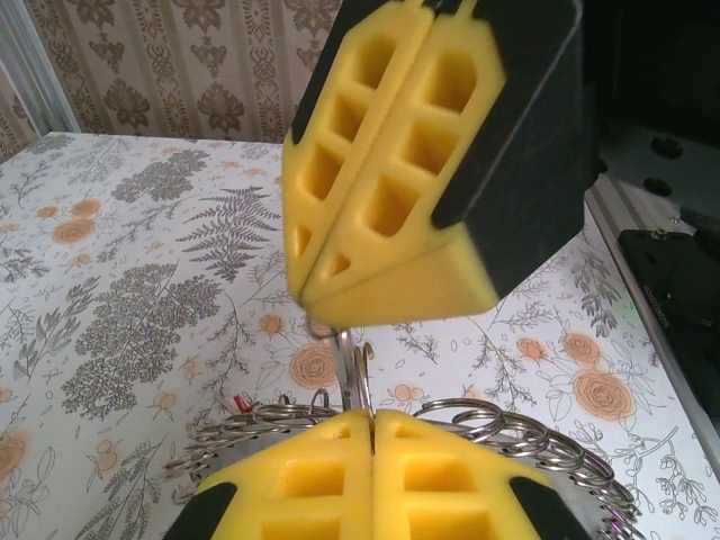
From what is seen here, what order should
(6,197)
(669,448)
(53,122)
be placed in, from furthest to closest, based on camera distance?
(53,122), (6,197), (669,448)

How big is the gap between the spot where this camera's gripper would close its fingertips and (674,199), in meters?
0.09

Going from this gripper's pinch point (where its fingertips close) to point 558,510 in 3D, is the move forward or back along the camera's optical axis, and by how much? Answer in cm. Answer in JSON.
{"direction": "back", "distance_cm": 3.7}

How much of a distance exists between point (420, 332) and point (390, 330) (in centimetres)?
2.3

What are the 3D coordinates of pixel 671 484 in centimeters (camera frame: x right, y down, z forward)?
(18.3, 12.7, 25.9)

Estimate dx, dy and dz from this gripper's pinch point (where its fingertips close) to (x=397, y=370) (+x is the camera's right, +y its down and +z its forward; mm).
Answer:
(23, 38, 224)

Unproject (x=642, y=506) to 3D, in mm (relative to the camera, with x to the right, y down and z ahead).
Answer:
(161, 136, 249)

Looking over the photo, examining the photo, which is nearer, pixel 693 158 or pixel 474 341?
pixel 693 158

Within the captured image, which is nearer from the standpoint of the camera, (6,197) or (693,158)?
(693,158)

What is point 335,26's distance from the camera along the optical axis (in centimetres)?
9.4

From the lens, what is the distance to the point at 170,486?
0.26 metres

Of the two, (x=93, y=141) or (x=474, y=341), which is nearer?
(x=474, y=341)

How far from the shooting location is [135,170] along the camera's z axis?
1.743 ft

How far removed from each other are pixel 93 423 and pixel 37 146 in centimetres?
47.2

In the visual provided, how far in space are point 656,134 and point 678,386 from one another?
0.954ft

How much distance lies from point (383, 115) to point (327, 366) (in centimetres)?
26.0

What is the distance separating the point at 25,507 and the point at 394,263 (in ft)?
0.97

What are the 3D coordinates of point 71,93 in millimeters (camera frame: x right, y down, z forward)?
(-428, -259, 634)

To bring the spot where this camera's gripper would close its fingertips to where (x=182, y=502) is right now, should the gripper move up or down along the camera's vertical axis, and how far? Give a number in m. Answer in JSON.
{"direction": "down", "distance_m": 0.099}

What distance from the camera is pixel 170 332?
343 mm

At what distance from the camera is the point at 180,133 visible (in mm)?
656

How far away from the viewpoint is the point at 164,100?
0.62 m

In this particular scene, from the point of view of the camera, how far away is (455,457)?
2.79 inches

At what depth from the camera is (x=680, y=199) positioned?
0.338 feet

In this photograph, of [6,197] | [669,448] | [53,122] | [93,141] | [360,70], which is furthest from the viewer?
[53,122]

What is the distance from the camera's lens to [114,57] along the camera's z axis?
59.2 cm

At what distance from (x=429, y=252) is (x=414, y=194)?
11 mm
